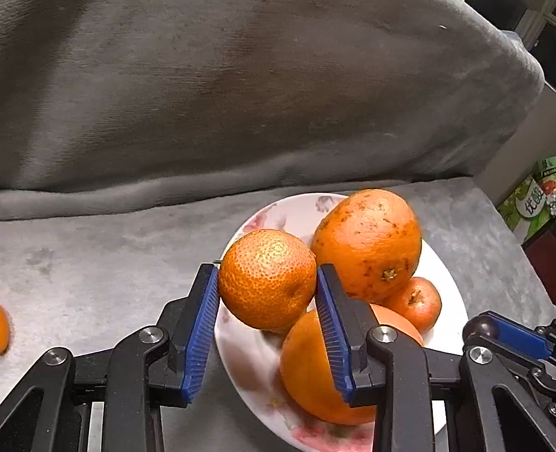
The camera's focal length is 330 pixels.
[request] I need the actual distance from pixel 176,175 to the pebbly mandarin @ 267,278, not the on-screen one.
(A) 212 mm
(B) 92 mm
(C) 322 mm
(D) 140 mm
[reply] (D) 140 mm
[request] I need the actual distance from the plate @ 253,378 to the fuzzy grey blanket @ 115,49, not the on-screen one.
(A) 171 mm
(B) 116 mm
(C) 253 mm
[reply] (A) 171 mm
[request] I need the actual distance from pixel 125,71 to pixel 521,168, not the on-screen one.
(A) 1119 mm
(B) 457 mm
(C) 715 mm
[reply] (C) 715 mm
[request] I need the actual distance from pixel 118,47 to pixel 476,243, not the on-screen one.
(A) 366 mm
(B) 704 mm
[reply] (A) 366 mm
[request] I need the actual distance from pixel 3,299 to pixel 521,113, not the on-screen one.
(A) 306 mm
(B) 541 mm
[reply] (B) 541 mm
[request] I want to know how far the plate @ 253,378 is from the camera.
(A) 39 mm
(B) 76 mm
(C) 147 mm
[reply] (C) 147 mm
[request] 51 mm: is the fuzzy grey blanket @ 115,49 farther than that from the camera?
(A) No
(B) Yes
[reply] (B) Yes
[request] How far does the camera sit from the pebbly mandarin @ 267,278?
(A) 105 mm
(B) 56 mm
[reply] (A) 105 mm
